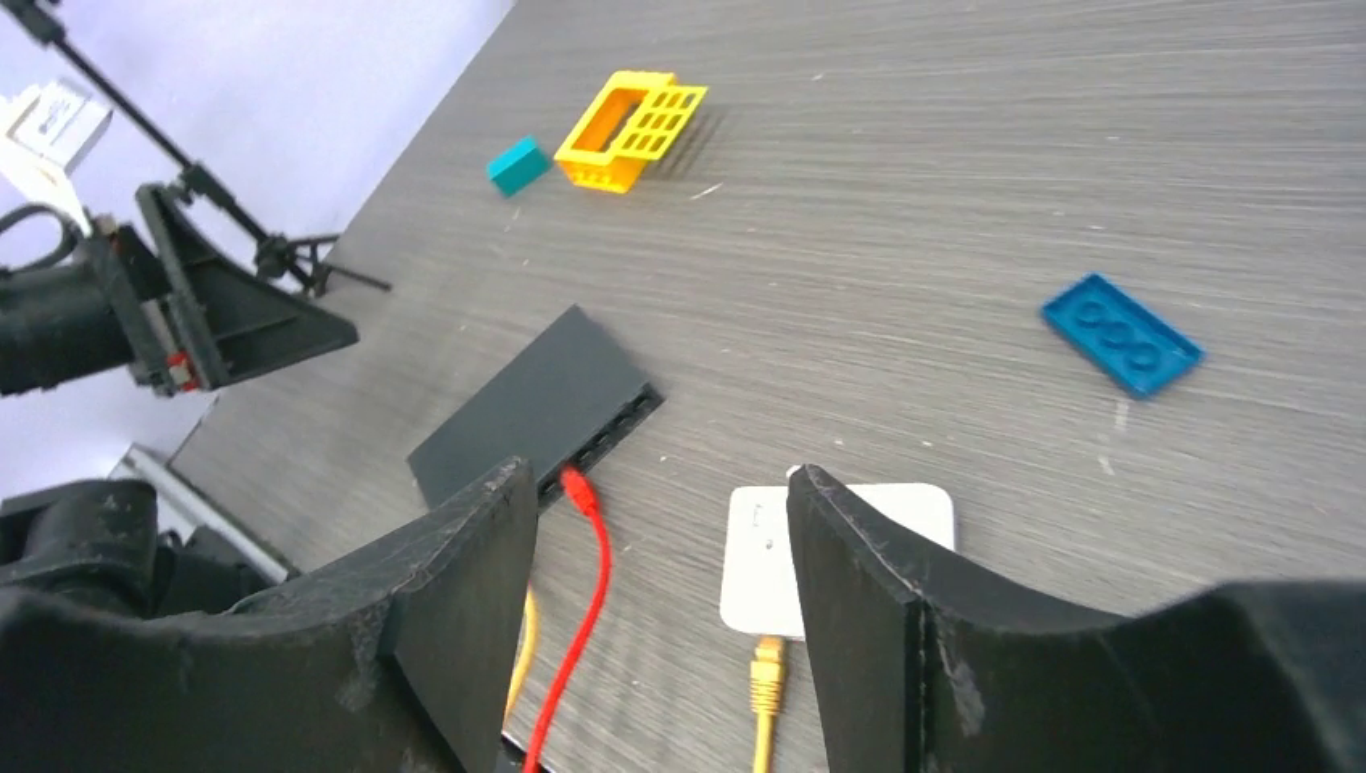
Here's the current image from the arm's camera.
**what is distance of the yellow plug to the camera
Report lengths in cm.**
approx. 31 centimeters

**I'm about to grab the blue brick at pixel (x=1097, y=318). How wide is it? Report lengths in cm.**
approx. 4 centimeters

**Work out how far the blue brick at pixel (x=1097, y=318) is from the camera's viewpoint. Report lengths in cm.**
approx. 32 centimeters

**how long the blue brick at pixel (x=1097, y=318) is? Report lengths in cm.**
approx. 6 centimeters

